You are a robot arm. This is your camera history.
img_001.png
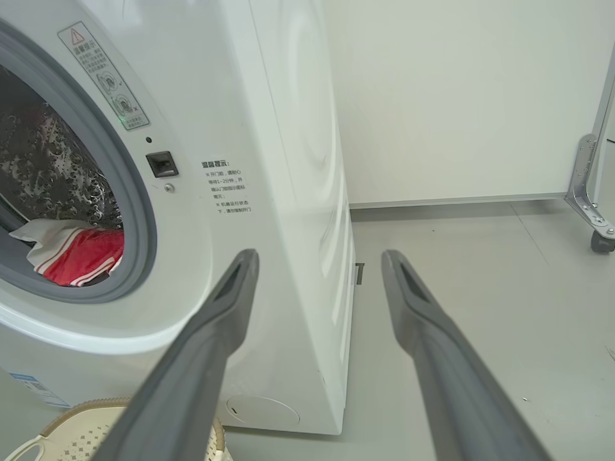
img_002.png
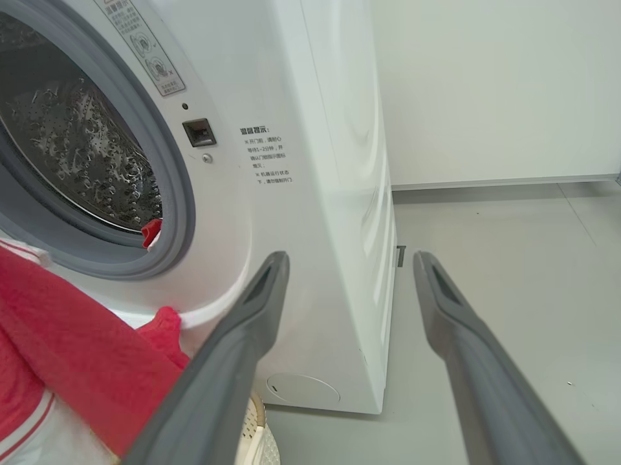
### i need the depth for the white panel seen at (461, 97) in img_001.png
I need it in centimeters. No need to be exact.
The distance from the camera to the white panel seen at (461, 97) in img_001.png comes out to 76 cm.

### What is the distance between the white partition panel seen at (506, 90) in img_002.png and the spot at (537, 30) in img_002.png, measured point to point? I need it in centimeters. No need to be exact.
Straight-line distance, the white partition panel seen at (506, 90) in img_002.png to the spot at (537, 30) in img_002.png: 12 cm.

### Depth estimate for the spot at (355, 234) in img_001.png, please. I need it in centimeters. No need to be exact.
In camera coordinates, the spot at (355, 234) in img_001.png has a depth of 98 cm.

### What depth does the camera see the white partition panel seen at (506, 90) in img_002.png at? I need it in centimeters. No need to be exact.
From where the picture was taken, the white partition panel seen at (506, 90) in img_002.png is about 71 cm away.

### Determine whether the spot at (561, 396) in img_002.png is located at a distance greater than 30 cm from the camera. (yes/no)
yes

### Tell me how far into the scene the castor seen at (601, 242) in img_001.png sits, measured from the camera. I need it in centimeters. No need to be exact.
The distance between the lens and the castor seen at (601, 242) in img_001.png is 71 cm.

